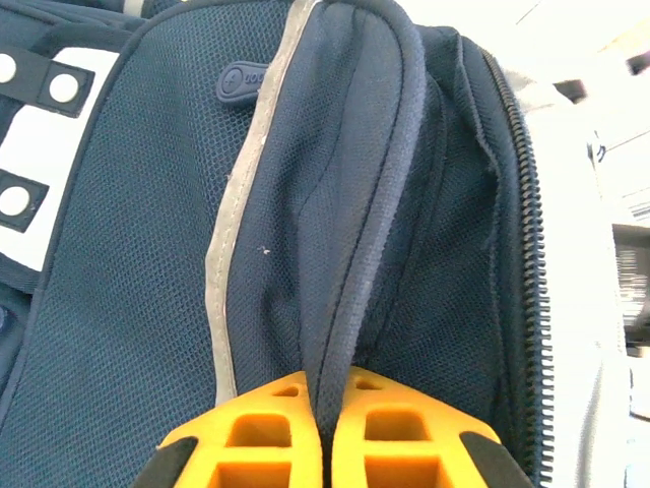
From the lens, pixel 156,323 is about 125 mm away.
The distance from the camera to pixel 343,352 is 70 mm.
Of pixel 645,161 and pixel 388,369, the one sitting further away is pixel 645,161.
The range from the camera to pixel 255,311 is 109 mm.
From the camera's viewpoint, the closer of pixel 431,386 and pixel 644,306 is pixel 431,386.
